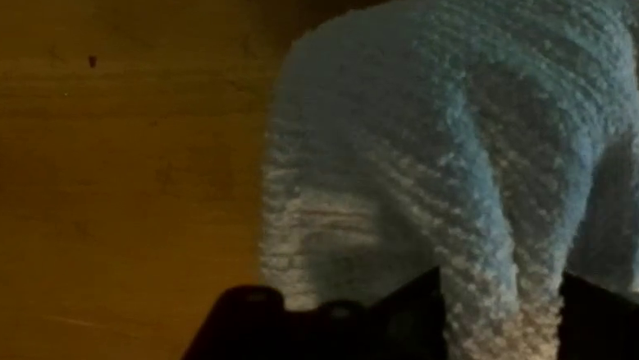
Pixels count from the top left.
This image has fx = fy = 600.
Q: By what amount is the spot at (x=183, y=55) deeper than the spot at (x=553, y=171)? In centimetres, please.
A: 19.4
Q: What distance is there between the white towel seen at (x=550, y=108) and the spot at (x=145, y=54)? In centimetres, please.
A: 25.3
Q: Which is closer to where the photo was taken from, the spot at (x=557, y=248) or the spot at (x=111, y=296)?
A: spot at (x=557, y=248)
